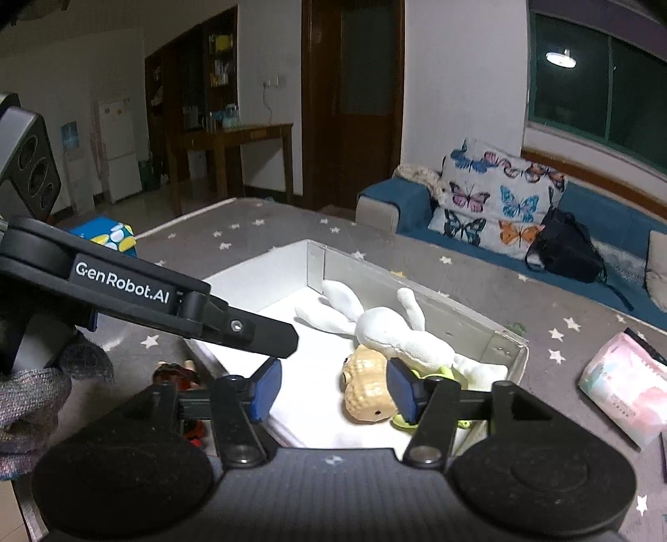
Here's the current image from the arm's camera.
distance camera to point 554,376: 276 mm
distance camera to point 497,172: 1316 mm
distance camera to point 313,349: 320 mm
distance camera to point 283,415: 251 mm
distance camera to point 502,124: 1447 mm
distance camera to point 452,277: 454 mm
